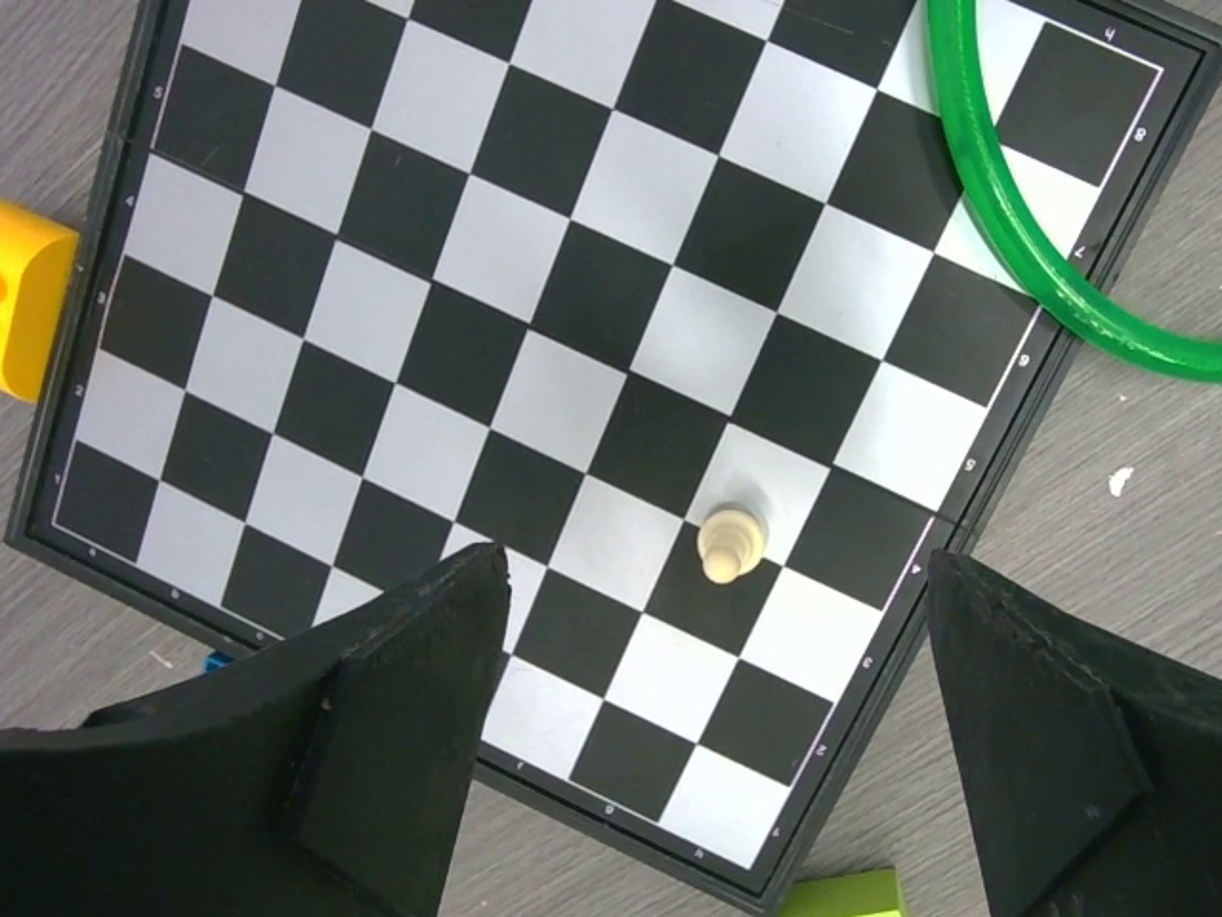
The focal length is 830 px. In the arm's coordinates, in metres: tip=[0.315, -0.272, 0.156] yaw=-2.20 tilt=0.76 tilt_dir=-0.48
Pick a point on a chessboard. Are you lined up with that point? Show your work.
Chessboard: at (541, 285)
Where the gripper would land if it went straight down: (765, 474)
Offset right in the image ≈ -0.072 m
Offset up in the image ≈ 0.060 m
Image right, in the arm's axes = (cos(yaw), sin(yaw)) = (cos(-2.20), sin(-2.20)) = (-0.589, -0.808)
Image up, in the arm's axes = (-sin(yaw), cos(yaw)) = (0.808, -0.589)
Move = offset right × image right + offset up × image up = -0.072 × (-0.589, -0.808) + 0.060 × (0.808, -0.589) = (0.091, 0.023) m
Goal = tip + move = (0.315, -0.272) + (0.091, 0.023) = (0.406, -0.249) m
Distance to move = √(0.091² + 0.023²) = 0.094 m
Lined up (within 0.02 m)? 0.094 ≥ 0.02, so no
